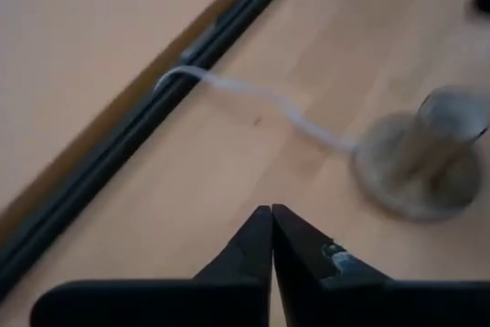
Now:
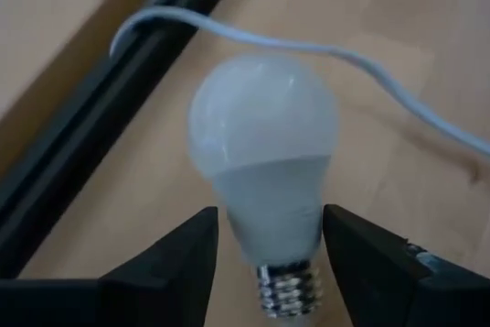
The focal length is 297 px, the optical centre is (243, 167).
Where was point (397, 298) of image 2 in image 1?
on the gripper
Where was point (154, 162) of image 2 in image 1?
[173, 141]
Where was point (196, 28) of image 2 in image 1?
[199, 80]
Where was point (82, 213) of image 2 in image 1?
[136, 162]
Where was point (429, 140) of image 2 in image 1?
[302, 137]
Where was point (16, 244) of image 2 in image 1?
[106, 172]
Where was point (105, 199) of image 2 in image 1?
[148, 156]
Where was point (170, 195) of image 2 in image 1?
[179, 156]
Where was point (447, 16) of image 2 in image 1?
[324, 81]
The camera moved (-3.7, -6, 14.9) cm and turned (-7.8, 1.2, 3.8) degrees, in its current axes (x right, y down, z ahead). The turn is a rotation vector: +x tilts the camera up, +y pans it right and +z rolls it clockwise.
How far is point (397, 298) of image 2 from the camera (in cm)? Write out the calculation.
Match in image 1: it moves with the camera, so can't triangulate
Depth ≈ 6.4 cm
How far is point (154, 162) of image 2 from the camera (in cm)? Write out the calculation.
Match in image 1: (173, 141)
Lens distortion: small
Without the rotation = (173, 141) rotated by (7.8, -1.2, -3.8) degrees = (162, 104)
Shift in y = 104 - 162 = -58 px
Pixels from centre = 104 - 167 = -63 px
Depth = (focal length * move down - pixels from centre * move ahead) / shift = (297 * (-6) - (-63) * 14.9) / (-58) = (-1782 - (-938.7)) / (-58) = -843.3 / (-58) = 14.5 cm
